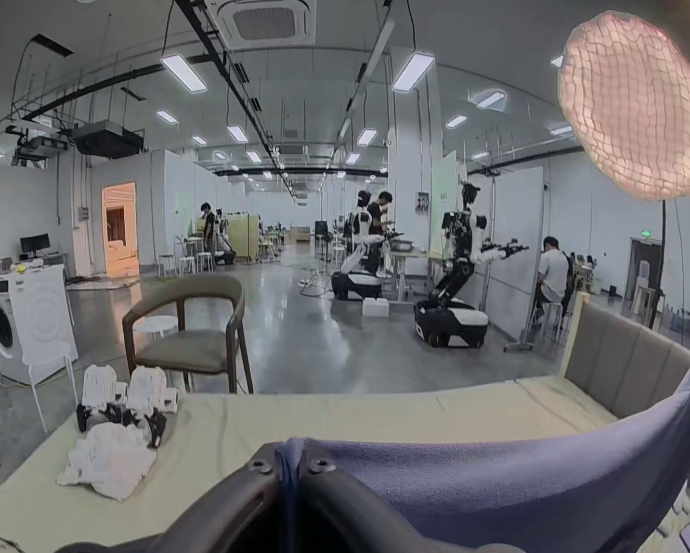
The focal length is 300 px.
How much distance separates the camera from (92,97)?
4.235 meters

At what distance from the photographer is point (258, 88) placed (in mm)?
6229

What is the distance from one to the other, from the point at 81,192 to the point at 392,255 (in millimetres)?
7223

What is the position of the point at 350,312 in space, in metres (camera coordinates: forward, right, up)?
(3.641, 0.068, -0.444)

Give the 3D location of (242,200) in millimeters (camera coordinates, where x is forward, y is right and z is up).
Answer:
(7689, -2751, 2177)

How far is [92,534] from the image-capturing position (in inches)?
10.37

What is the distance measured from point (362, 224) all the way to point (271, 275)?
2499 millimetres

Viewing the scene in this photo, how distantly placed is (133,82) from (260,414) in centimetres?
743.9

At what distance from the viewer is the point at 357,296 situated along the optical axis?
4.098 metres

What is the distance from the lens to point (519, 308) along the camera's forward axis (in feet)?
9.108

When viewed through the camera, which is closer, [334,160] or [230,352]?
[230,352]

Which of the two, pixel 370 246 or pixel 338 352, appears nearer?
pixel 338 352

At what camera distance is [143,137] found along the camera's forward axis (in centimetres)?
561.2

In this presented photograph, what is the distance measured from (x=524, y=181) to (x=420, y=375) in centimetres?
223.0

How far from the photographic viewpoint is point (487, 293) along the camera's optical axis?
3.485 meters

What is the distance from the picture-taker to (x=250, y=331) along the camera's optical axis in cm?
289.0

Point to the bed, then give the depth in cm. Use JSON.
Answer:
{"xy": [357, 419], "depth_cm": 82.8}

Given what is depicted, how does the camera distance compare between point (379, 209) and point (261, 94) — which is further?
point (261, 94)
